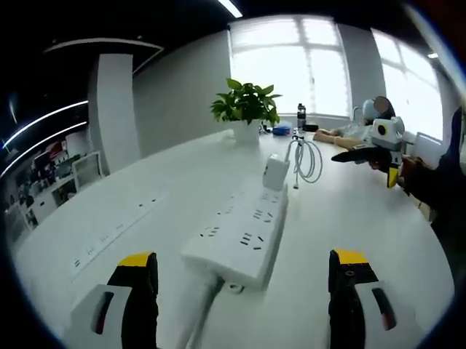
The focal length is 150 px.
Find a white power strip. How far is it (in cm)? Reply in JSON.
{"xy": [237, 240], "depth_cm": 15.3}
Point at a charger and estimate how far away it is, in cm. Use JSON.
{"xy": [275, 173], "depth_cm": 24.3}
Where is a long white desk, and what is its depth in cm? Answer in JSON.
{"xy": [349, 218], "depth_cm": 19.7}
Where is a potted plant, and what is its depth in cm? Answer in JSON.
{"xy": [246, 109], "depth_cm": 67.1}
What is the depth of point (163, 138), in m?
2.753
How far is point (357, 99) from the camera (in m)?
1.453
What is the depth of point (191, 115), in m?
2.377
